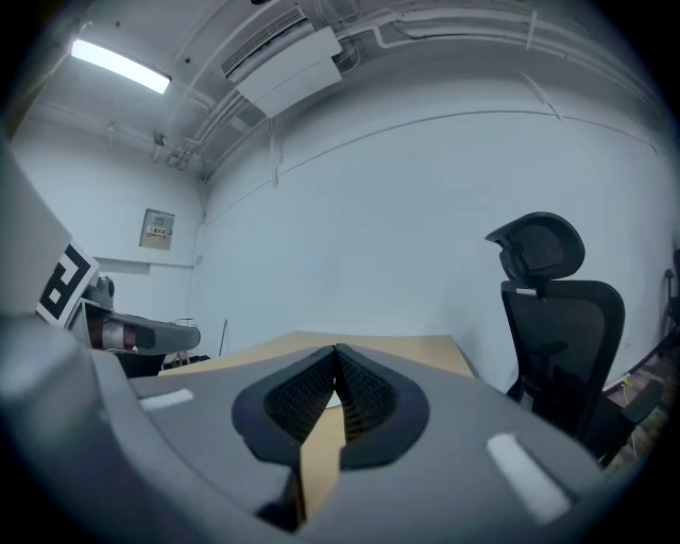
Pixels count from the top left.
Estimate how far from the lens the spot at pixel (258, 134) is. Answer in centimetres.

roughly 163.0 centimetres

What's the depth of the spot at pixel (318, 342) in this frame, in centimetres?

roughly 81.6 centimetres

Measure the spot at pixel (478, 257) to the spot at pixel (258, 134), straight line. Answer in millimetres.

roughly 2651 millimetres

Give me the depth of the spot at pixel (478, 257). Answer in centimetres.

roughly 66.4 centimetres

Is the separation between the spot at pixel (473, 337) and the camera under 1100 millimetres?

yep

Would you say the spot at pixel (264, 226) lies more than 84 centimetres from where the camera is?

yep

